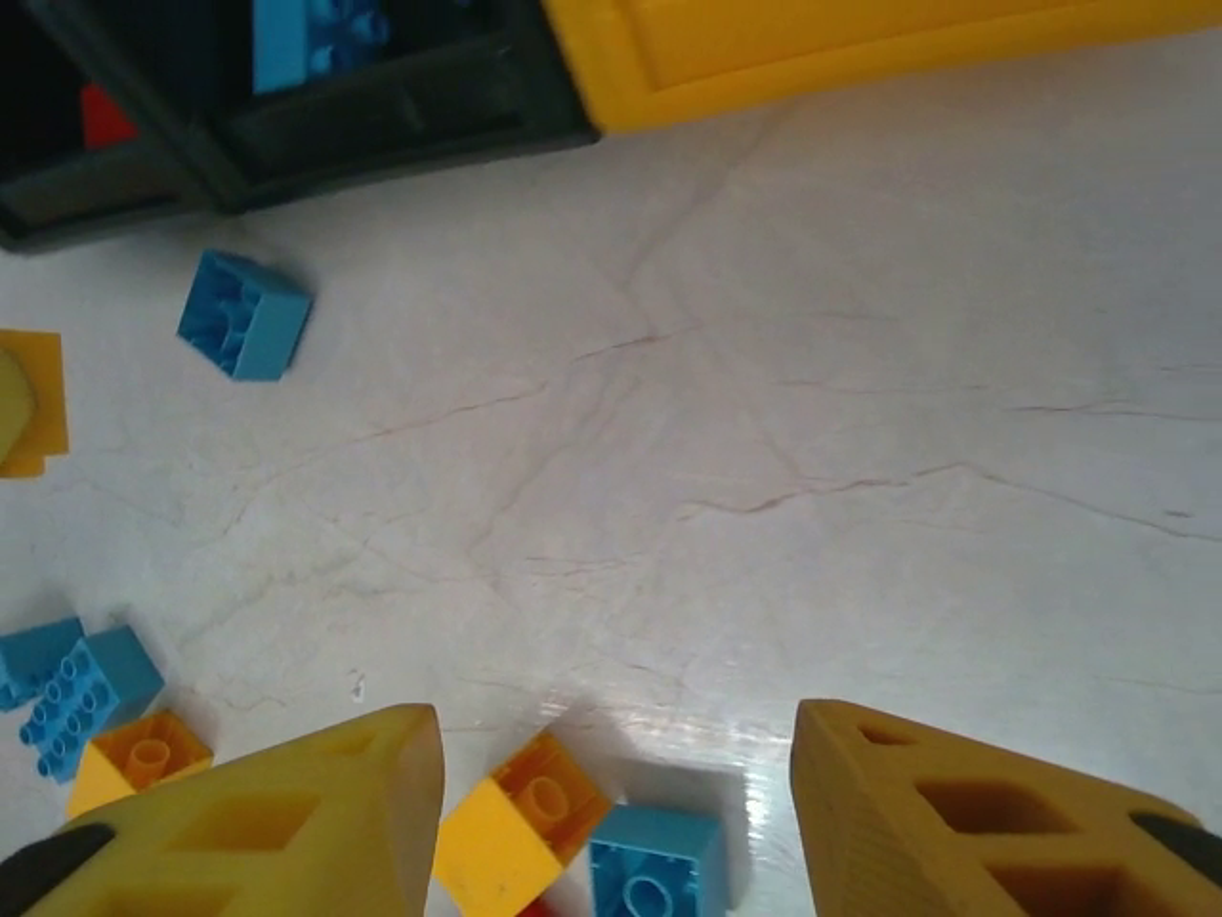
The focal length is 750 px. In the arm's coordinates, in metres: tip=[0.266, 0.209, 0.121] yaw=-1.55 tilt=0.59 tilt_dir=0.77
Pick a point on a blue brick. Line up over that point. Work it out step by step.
Blue brick: pixel (655, 858)
Going straight down, the gripper lands at: (788, 579)
Error right in the image ≈ -0.033 m
Error up in the image ≈ -0.075 m
Image right, in the arm's axes = (cos(yaw), sin(yaw)) = (cos(-1.55), sin(-1.55)) = (0.021, -1.000)
Image up, in the arm's axes = (-sin(yaw), cos(yaw)) = (1.000, 0.021)
Move = error right · image right + error up · image up = -0.033 · (0.021, -1.000) + (-0.075) · (1.000, 0.021) = (-0.076, 0.031) m
New position = tip + move = (0.266, 0.209) + (-0.076, 0.031) = (0.190, 0.240) m
Distance to move = √((-0.076)² + 0.031²) = 0.082 m
Lined up to begin with (within 0.02 m)? 0.082 ≥ 0.02, so no
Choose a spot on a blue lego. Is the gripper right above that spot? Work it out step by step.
Blue lego: pixel (243, 316)
Going straight down, the gripper lands at: (788, 579)
Error right in the image ≈ -0.178 m
Error up in the image ≈ 0.079 m
Image right, in the arm's axes = (cos(yaw), sin(yaw)) = (cos(-1.55), sin(-1.55)) = (0.021, -1.000)
Image up, in the arm's axes = (-sin(yaw), cos(yaw)) = (1.000, 0.021)
Move = error right · image right + error up · image up = -0.178 · (0.021, -1.000) + 0.079 · (1.000, 0.021) = (0.075, 0.180) m
New position = tip + move = (0.266, 0.209) + (0.075, 0.180) = (0.341, 0.389) m
Distance to move = √(0.075² + 0.180²) = 0.195 m
Lined up (within 0.02 m)? 0.195 ≥ 0.02, so no
